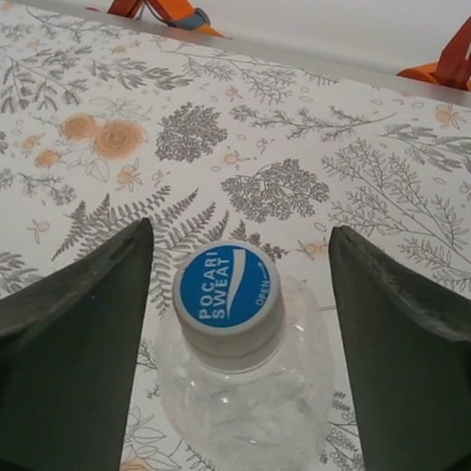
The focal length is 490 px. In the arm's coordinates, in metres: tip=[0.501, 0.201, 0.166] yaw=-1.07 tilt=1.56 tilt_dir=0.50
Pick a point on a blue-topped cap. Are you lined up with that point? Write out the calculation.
Blue-topped cap: at (229, 296)
Where the gripper would land if it went straight down: (275, 384)
Error right in the picture ≈ -0.001 m
Error up in the picture ≈ -0.025 m (as if seen from straight overhead; perspective puts the point's pixel above the landing spot)
Picture right, in the arm's axes = (cos(yaw), sin(yaw)) = (cos(-1.07), sin(-1.07)) = (0.480, -0.877)
Picture up, in the arm's axes = (-sin(yaw), cos(yaw)) = (0.877, 0.480)
Move = error right × picture right + error up × picture up = -0.001 × (0.480, -0.877) + (-0.025) × (0.877, 0.480) = (-0.022, -0.011) m
Target = tip + move = (0.501, 0.201) + (-0.022, -0.011) = (0.479, 0.190) m
Length of the move = √((-0.022)² + (-0.011)²) = 0.025 m
Lined up (within 0.02 m)? 0.025 ≥ 0.02, so no
